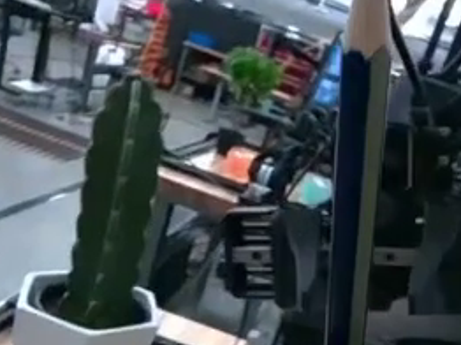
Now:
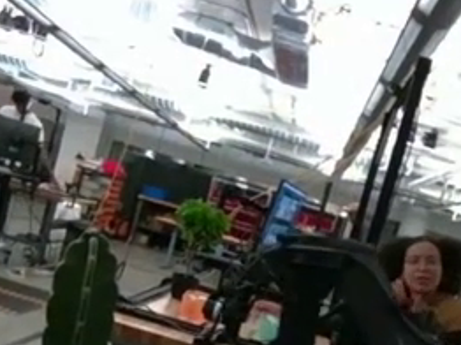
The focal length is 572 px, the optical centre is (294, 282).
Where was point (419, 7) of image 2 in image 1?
out of view
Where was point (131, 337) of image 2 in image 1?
[174, 192]
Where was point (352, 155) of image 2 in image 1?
[416, 6]
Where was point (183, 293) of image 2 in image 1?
[229, 149]
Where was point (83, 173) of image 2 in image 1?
[126, 14]
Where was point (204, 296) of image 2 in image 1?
[251, 154]
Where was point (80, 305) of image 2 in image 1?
[121, 158]
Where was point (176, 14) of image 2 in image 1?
out of view
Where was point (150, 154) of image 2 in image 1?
out of view
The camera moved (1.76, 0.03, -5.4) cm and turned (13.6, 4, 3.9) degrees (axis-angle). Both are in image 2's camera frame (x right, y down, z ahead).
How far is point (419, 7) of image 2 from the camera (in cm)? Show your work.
In image 1: out of view, so can't triangulate
Depth by eye ≈ 259.8 cm
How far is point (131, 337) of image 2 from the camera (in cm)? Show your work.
In image 1: (174, 192)
Lens distortion: small
Without the rotation = (174, 192) rotated by (-13.6, -4, -3.9) degrees = (131, 338)
Disparity in y = 338 − 337 = 1 px, too small to triangulate
Depth by eye ≈ 178.0 cm
